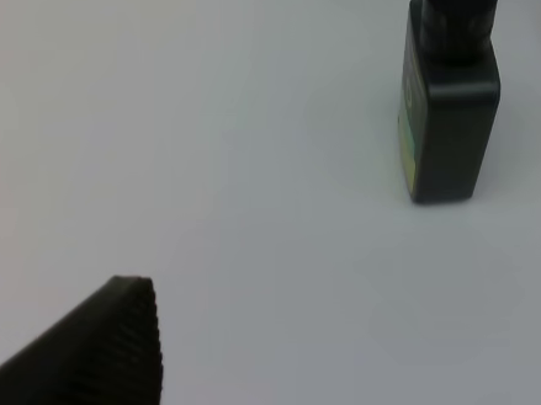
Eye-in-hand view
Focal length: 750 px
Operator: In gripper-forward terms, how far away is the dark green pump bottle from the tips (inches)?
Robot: 8.4
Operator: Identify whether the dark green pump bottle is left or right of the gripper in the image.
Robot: right
